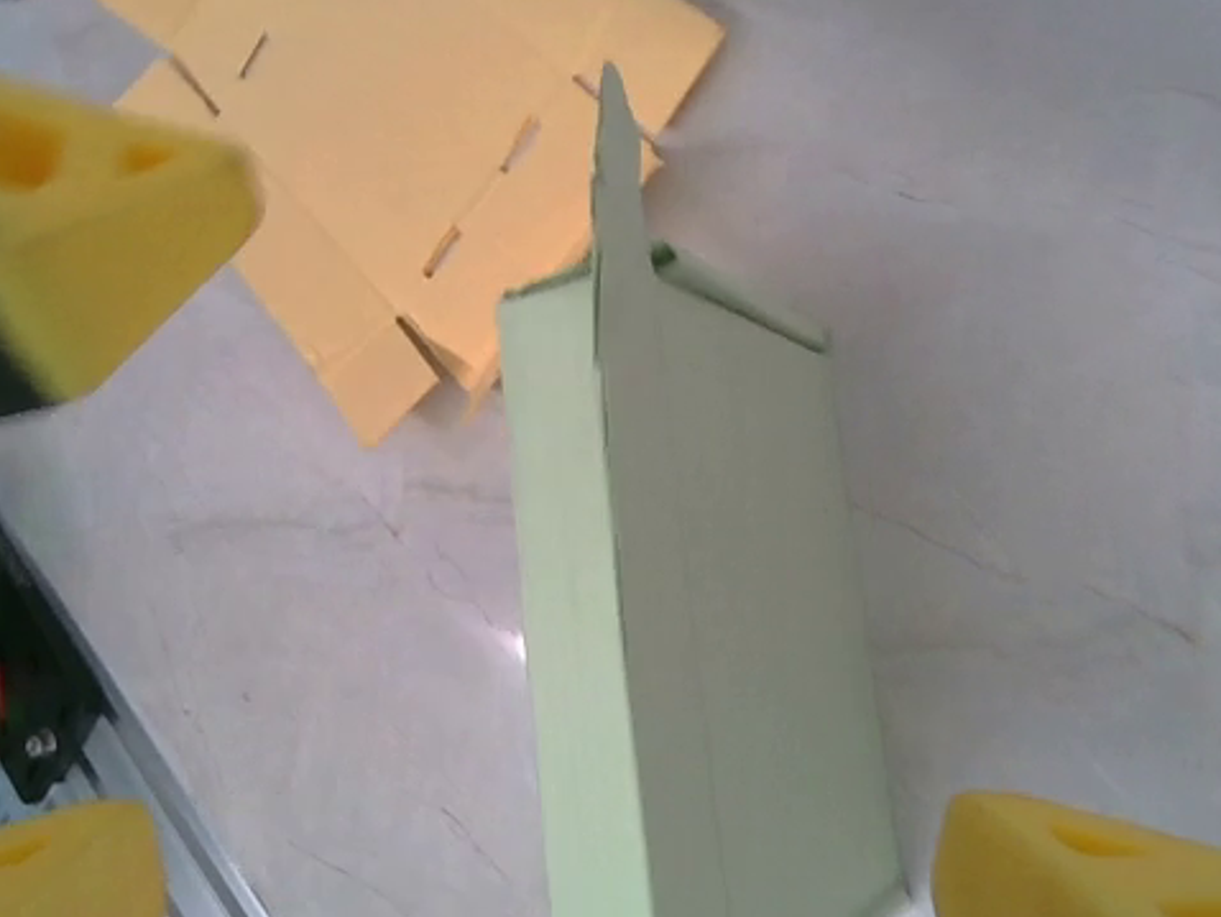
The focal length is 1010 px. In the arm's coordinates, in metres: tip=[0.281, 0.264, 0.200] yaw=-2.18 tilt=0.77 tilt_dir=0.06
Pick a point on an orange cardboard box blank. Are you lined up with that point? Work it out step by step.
Orange cardboard box blank: pixel (402, 44)
Spot straight below the gripper: (929, 678)
Error right in the image ≈ -0.170 m
Error up in the image ≈ 0.224 m
Image right, in the arm's axes = (cos(yaw), sin(yaw)) = (cos(-2.18), sin(-2.18)) = (-0.572, -0.820)
Image up, in the arm's axes = (-sin(yaw), cos(yaw)) = (0.820, -0.572)
Move = error right × image right + error up × image up = -0.170 × (-0.572, -0.820) + 0.224 × (0.820, -0.572) = (0.281, 0.011) m
Target = tip + move = (0.281, 0.264) + (0.281, 0.011) = (0.562, 0.275) m
Length of the move = √(0.281² + 0.011²) = 0.281 m
Lined up (within 0.02 m)? 0.281 ≥ 0.02, so no
